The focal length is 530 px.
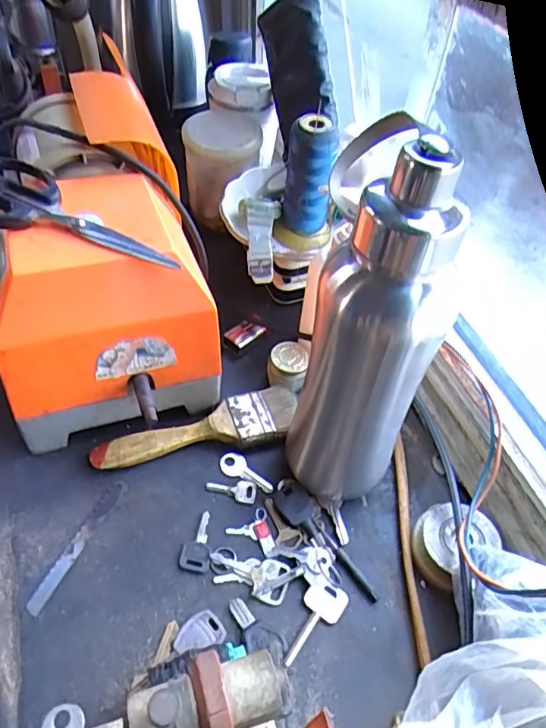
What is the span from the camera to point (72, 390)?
384 millimetres

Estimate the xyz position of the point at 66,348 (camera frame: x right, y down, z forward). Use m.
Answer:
(-0.139, -0.010, 0.356)

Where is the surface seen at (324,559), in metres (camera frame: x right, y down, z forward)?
(0.038, 0.144, 0.392)

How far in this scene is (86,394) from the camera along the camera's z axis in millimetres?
392

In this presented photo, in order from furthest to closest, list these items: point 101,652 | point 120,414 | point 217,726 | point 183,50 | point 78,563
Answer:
point 183,50 → point 120,414 → point 78,563 → point 101,652 → point 217,726

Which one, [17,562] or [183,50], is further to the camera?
[183,50]

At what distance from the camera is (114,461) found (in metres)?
0.417

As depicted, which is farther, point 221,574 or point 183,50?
point 183,50

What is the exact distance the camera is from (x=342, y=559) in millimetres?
397

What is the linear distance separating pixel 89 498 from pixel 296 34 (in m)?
0.443

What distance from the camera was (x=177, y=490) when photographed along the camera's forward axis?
1.373 feet

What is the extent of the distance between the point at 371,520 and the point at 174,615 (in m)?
0.164

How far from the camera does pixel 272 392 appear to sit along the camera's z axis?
1.555ft

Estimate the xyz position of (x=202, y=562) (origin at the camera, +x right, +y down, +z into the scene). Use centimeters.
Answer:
(-5.1, 14.4, 38.4)

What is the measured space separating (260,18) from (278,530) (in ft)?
1.798

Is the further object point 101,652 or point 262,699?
point 101,652

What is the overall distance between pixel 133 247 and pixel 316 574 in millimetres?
265

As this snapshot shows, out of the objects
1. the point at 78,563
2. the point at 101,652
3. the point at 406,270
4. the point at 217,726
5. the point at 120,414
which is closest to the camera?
the point at 217,726

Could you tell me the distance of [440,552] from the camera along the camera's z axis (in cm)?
38.5

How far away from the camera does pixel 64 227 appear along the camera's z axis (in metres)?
0.361

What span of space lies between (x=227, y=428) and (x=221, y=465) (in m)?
0.031

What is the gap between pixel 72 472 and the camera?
1.375 ft

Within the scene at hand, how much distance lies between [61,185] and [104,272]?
0.106m
